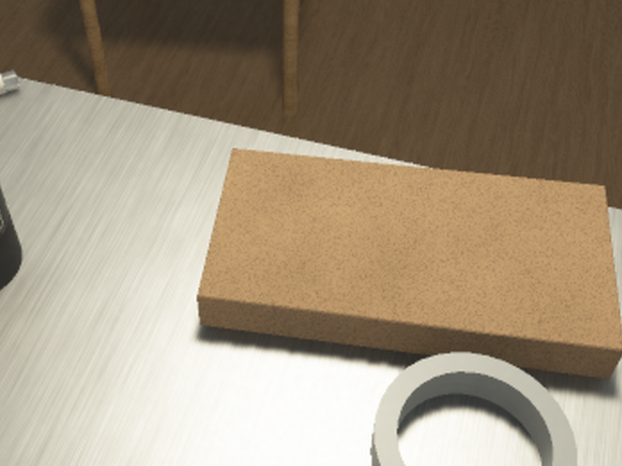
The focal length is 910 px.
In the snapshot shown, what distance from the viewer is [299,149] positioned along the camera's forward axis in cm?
62.1

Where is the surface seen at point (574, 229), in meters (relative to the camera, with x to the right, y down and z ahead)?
(0.152, -0.003, 0.545)

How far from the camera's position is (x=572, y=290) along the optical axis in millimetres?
518

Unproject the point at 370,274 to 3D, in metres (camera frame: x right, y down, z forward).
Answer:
(0.033, 0.023, 0.520)

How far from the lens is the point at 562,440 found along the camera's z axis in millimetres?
469

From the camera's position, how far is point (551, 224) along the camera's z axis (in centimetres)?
54.7

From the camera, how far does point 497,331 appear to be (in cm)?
50.0

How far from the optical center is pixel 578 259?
1.742 feet

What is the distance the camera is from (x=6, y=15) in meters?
1.984

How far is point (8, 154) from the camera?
61.0cm

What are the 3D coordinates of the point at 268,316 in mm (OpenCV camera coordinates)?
(-24, 47, 513)

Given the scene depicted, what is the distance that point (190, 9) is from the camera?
2008 mm

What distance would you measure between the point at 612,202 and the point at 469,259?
4.083ft

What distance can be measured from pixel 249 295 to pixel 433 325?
0.101 meters
